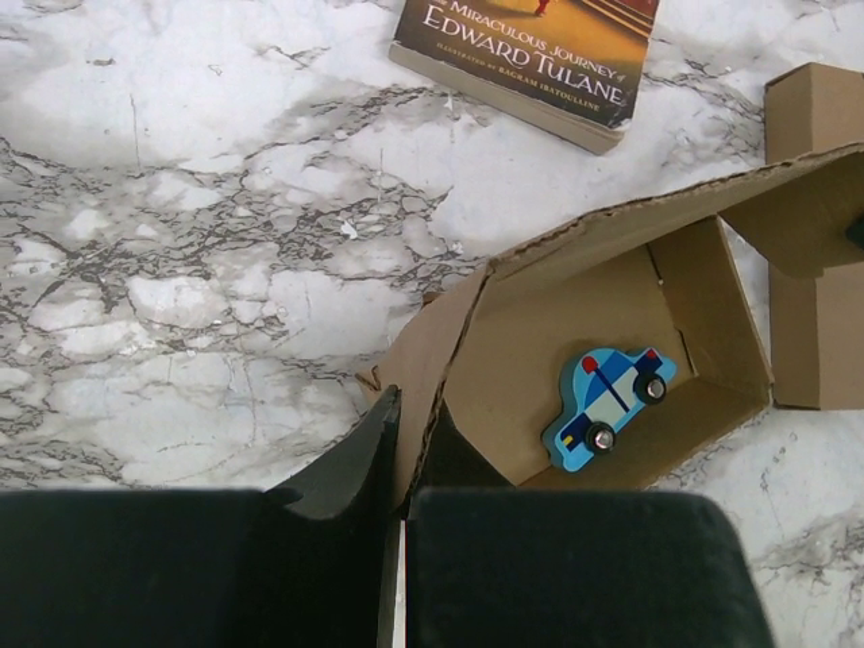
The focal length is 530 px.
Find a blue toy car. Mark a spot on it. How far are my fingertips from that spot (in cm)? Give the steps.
Where the fingertips would meet: pixel (411, 397), depth ≈ 14.9 cm
Blue toy car: pixel (608, 384), depth ≈ 26.7 cm
Ahead = object depth - fingertip depth = 26.7 - 14.9 = 11.8 cm
Right of the fingertips ≈ 9.4 cm
Down from the fingertips ≈ 0.8 cm
Total distance = √(ahead² + right² + down²) = √(11.8² + 9.4² + 0.8²) = 15.1 cm
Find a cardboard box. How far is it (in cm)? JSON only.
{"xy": [814, 104], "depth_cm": 30.1}
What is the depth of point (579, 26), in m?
0.274
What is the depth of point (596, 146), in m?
0.287
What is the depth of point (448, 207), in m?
0.270
